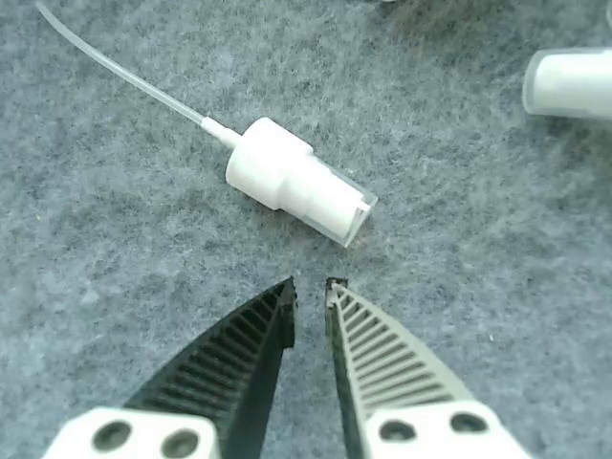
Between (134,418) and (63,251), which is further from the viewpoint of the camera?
(63,251)

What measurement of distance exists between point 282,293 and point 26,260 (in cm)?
10.1

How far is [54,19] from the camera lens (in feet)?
0.53

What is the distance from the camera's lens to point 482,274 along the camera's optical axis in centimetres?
12.8

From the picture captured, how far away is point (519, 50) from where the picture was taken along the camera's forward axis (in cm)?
13.1

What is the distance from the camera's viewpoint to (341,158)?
0.14 m

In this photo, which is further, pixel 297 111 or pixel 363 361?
pixel 297 111

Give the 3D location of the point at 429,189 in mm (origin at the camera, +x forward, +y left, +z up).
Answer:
(133, -38, 12)

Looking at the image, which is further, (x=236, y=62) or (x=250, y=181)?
(x=236, y=62)

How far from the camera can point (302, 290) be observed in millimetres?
138

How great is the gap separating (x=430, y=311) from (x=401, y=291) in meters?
0.01

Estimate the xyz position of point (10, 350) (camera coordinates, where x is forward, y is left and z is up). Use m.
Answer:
(0.155, 0.106, -0.043)

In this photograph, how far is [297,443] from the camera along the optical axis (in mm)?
135

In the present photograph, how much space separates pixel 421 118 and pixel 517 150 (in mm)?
30

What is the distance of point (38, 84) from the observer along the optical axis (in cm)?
16.1

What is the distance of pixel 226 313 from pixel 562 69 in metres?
0.12

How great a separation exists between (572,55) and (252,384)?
0.12 metres

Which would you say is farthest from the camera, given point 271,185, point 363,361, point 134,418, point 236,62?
point 236,62

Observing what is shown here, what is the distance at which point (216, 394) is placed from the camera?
0.09 metres

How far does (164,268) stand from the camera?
0.15 metres

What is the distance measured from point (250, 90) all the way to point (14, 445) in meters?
0.15

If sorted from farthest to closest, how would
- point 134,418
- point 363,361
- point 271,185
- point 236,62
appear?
point 236,62 > point 271,185 > point 363,361 > point 134,418

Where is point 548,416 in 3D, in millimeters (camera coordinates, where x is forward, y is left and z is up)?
(123, -69, -53)
